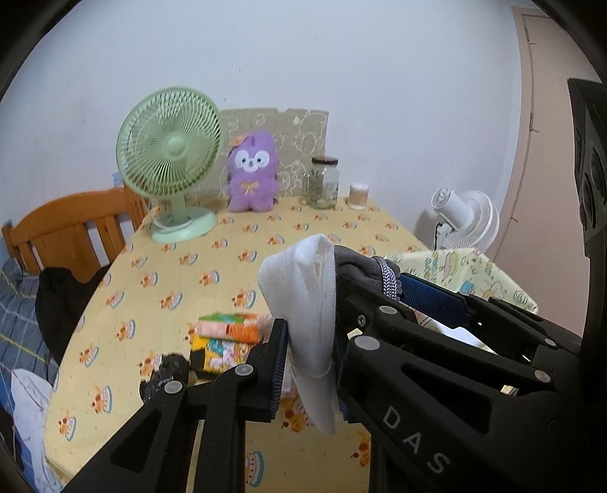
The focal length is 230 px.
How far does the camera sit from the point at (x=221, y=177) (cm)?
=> 63.4
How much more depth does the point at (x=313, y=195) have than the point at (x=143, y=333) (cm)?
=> 36.9
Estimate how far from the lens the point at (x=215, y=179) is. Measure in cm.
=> 63.2
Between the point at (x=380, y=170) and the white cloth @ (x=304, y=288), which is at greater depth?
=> point at (x=380, y=170)
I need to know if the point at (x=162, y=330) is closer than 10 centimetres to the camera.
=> no
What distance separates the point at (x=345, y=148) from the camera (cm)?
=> 67.0
